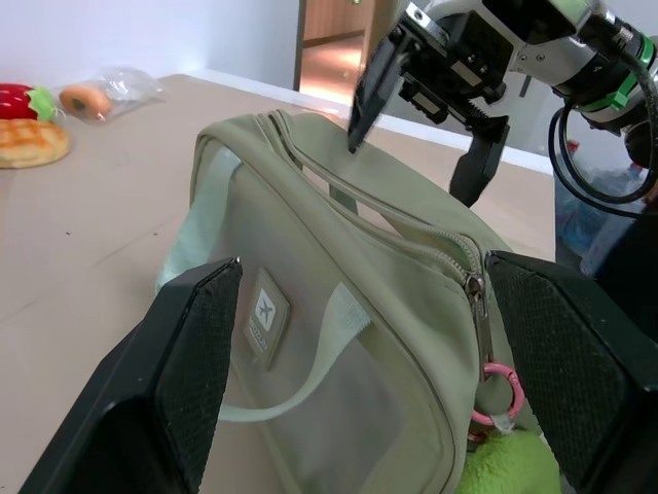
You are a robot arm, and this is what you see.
Distance from camera to the spot at pixel (x=248, y=187) minus distance to the spot at pixel (x=593, y=374): what is it? Roughly is fine. Tell me briefly.
By about 159 millimetres.
Tell me which of the spot at pixel (x=371, y=86) and the spot at pixel (x=641, y=118) is more distant from the lens. Answer in a sentence.
My answer is the spot at pixel (x=641, y=118).
Tell me the distance between the camera and the spot at pixel (x=186, y=354). Roughly is fine. Answer in a sentence.
I'd estimate 67 millimetres.
Give me the depth of the spot at pixel (x=401, y=26). Roughly is fine. Tell me briefly.
About 230 millimetres.
In this image, is the spot at pixel (x=139, y=351) over 35 millimetres away from the camera? Yes or no?
Yes
